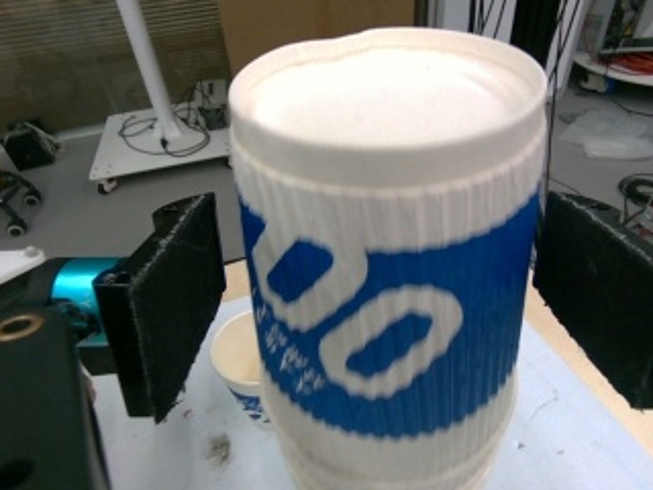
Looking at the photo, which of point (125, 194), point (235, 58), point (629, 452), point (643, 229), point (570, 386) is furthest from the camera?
point (125, 194)

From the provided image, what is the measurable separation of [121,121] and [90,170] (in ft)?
1.54

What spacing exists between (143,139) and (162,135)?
88mm

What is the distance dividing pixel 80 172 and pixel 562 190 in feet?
6.92

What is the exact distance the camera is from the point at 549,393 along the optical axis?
0.41 meters

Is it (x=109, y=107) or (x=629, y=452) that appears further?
(x=109, y=107)

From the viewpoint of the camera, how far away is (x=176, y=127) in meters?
2.12

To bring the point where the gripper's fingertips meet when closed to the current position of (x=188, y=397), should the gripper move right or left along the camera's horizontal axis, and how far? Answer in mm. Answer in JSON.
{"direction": "left", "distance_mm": 149}

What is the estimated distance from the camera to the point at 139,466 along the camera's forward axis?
1.294ft

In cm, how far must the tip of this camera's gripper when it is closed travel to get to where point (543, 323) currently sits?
42.8

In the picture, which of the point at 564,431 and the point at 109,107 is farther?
the point at 109,107

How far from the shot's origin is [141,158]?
1.97 meters

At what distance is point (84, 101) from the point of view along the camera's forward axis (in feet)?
7.49

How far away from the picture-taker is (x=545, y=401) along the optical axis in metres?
0.40

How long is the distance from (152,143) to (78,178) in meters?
0.36

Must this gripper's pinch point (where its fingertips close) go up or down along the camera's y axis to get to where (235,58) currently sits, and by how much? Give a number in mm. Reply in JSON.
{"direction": "up", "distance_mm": 745}

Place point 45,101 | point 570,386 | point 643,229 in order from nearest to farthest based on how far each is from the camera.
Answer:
1. point 570,386
2. point 643,229
3. point 45,101

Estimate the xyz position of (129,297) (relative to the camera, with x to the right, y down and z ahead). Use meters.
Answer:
(-0.032, 0.008, 0.073)

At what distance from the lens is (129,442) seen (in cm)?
41.3

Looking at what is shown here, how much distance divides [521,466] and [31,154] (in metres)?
2.43

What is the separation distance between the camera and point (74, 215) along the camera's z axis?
5.964ft

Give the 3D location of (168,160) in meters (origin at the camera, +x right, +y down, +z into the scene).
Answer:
(-0.683, -0.368, 1.945)

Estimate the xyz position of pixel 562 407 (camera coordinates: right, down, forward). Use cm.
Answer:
(21.7, 14.9, 39.7)

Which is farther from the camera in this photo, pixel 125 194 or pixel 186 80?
pixel 186 80

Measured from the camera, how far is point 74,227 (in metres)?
1.75

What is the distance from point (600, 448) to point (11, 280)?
452mm

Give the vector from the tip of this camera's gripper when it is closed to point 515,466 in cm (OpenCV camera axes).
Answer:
(14.4, 17.9, 25.0)
